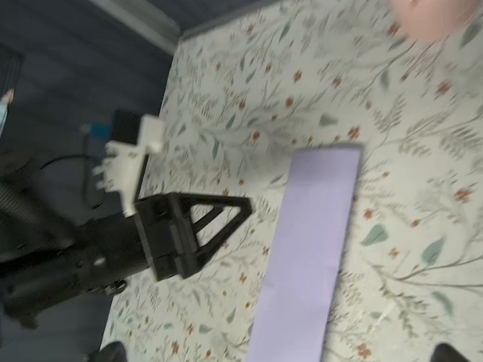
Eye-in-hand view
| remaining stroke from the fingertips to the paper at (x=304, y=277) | 0.241 meters |
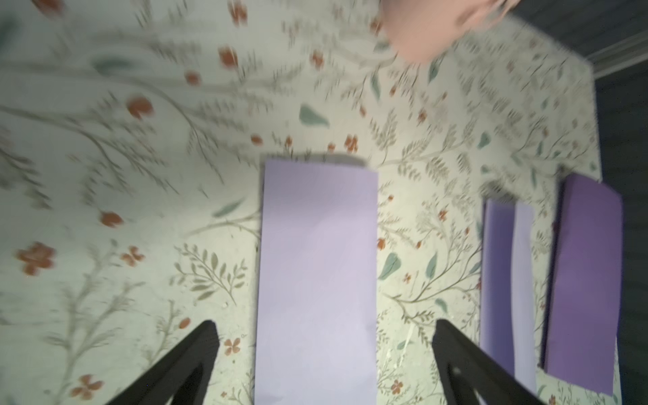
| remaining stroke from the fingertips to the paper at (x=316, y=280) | 0.091 meters |
